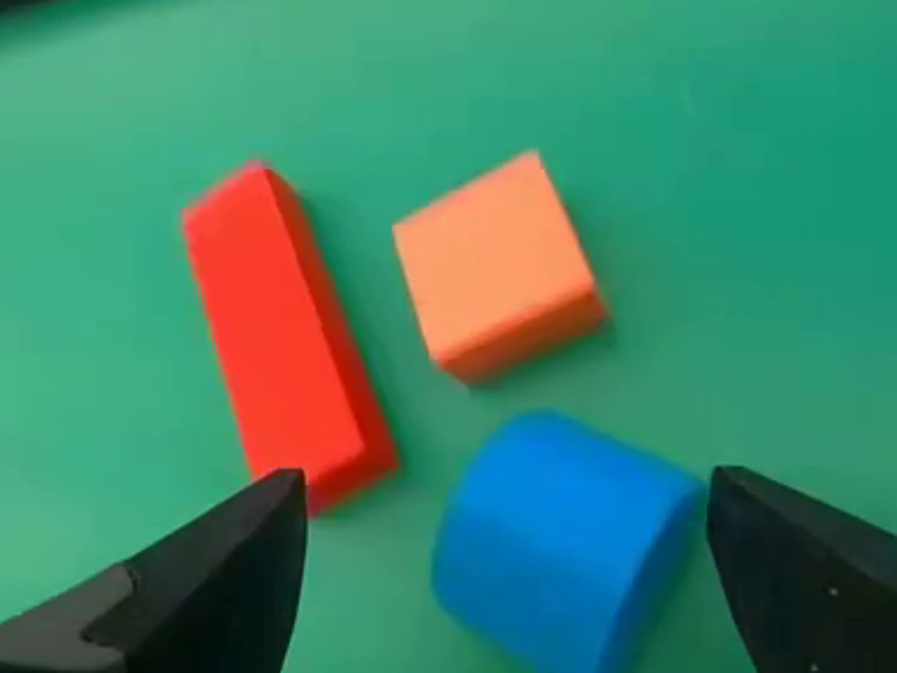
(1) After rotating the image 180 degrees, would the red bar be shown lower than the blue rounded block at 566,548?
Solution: yes
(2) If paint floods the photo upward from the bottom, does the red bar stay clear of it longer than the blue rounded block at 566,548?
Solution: yes
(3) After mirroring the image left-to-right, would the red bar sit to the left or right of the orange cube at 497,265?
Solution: right
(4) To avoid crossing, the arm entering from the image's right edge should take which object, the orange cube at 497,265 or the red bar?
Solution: the orange cube
